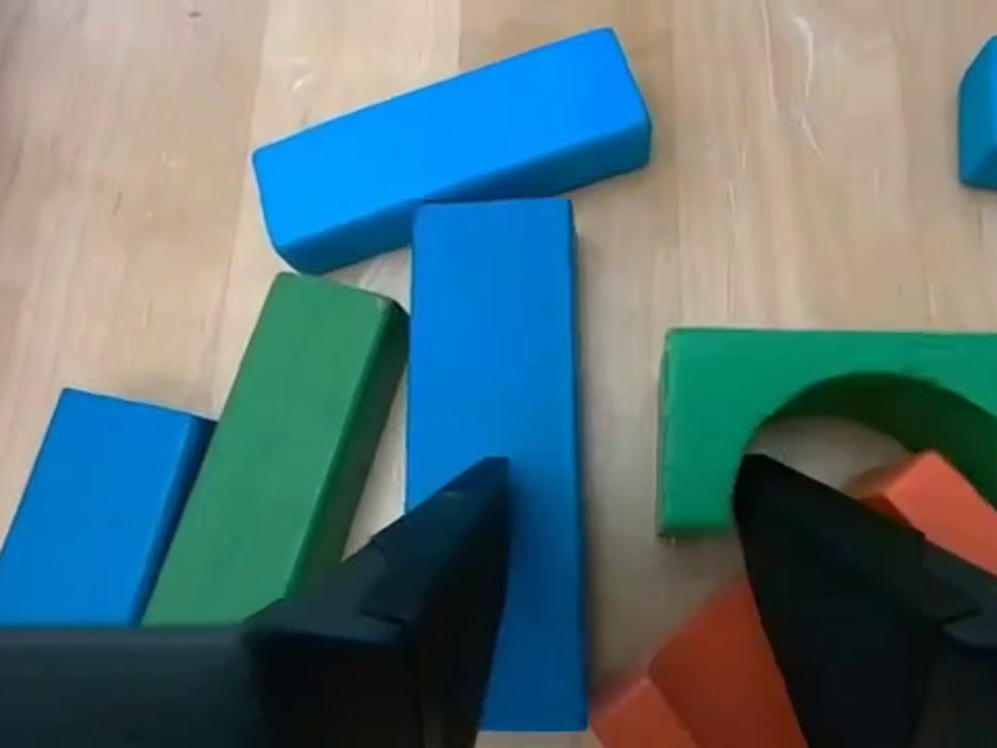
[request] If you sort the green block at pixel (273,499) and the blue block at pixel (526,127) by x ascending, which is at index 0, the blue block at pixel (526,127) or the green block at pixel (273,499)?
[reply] The green block.
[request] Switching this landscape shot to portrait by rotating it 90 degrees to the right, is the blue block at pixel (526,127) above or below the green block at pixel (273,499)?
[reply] Below.
